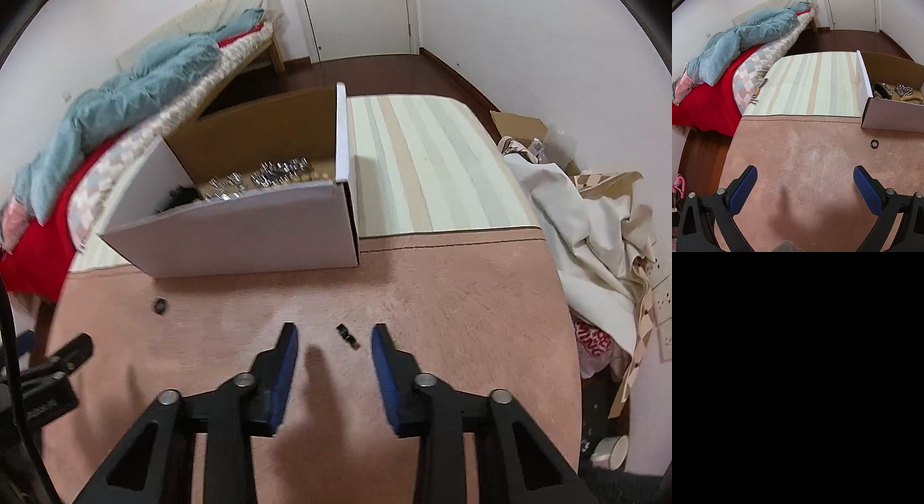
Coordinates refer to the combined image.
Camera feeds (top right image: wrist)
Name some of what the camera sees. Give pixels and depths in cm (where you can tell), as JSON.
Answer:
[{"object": "small dark ring", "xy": [874, 144]}, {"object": "striped cover", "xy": [813, 83], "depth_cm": 24.6}, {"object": "white cardboard box", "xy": [901, 118], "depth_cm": 11.6}, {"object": "pink cloth", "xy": [804, 155], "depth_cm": 17.4}, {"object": "blue quilt", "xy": [741, 44], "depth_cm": 35.7}]

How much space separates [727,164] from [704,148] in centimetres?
112.6

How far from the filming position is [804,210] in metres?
0.132

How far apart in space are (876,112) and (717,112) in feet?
1.781

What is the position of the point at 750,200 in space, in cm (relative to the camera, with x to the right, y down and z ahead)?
(-8.1, 12.2, 15.7)

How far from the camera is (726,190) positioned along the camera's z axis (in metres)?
0.066

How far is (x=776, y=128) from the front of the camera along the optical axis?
0.213 m

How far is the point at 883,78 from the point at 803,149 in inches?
8.50

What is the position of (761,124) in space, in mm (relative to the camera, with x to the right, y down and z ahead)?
(-72, -4, 229)

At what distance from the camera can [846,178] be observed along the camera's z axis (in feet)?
0.456

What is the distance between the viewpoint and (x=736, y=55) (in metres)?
0.341

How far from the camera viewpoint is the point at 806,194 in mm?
143

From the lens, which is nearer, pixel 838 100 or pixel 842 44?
pixel 838 100

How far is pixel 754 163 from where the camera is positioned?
190 millimetres

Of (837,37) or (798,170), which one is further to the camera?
(837,37)

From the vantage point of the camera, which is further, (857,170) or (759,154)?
(759,154)

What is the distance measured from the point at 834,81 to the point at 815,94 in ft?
0.181

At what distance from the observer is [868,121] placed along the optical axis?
147mm
